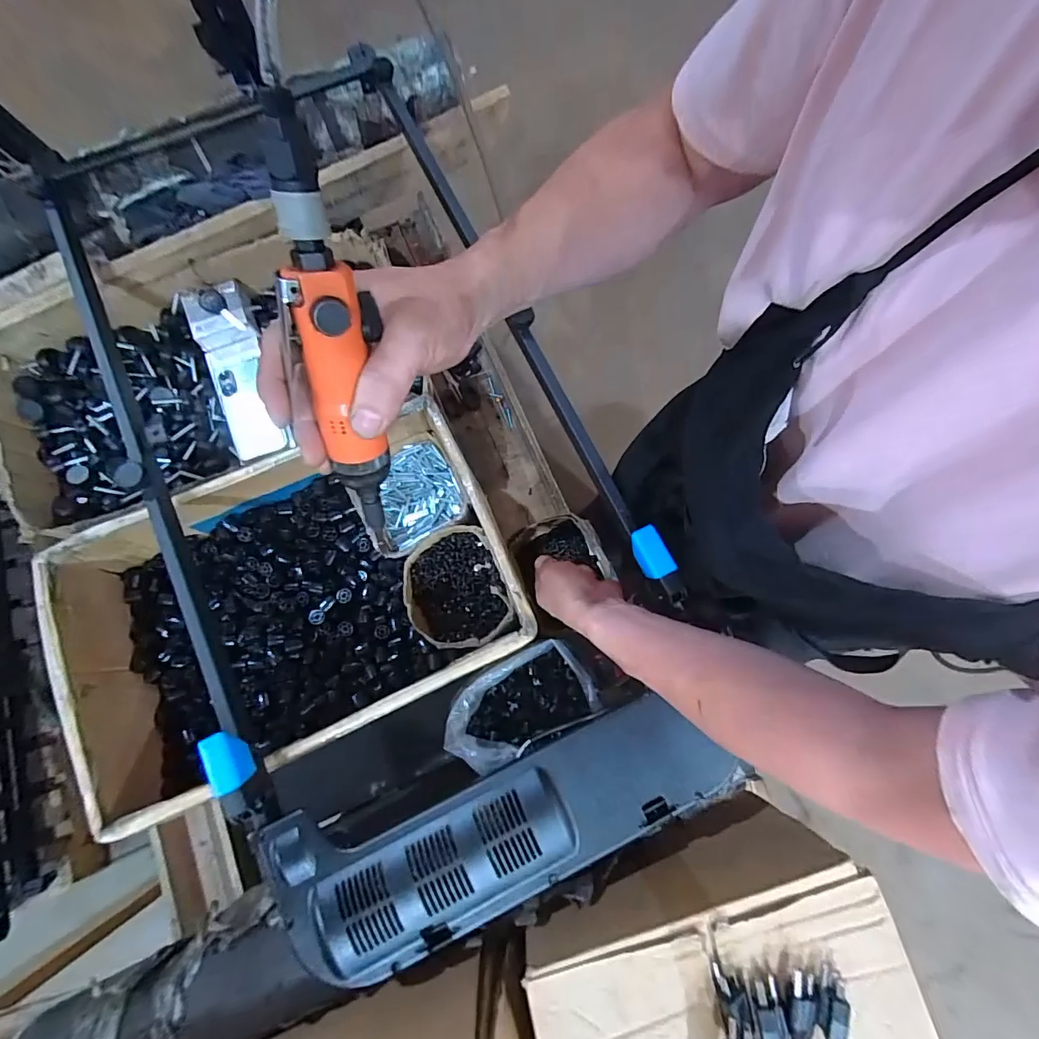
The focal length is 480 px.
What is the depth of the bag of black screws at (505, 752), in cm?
57.3
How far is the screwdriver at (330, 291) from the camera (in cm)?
29.3
